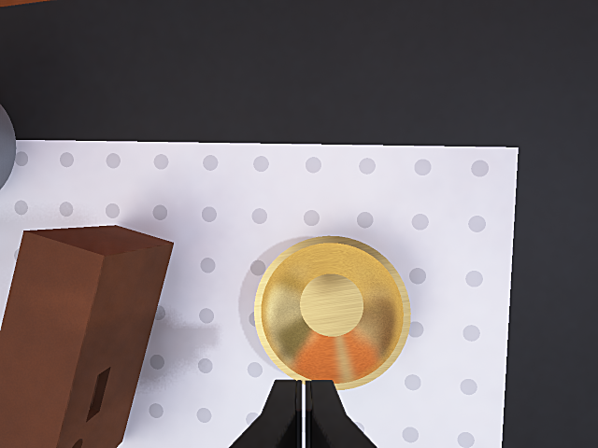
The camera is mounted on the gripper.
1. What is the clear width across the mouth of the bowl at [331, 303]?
around 9.1 centimetres
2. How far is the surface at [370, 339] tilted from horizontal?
around 40 degrees
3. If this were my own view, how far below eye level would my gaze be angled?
around 84 degrees
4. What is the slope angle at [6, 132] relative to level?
around 87 degrees
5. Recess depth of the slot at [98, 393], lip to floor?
around 0.6 centimetres
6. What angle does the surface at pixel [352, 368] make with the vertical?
around 45 degrees
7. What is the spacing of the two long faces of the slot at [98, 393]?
around 1.3 centimetres
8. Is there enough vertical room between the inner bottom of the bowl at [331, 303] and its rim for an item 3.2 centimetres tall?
no
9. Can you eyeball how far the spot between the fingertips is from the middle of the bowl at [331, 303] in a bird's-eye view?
around 1.0 centimetres
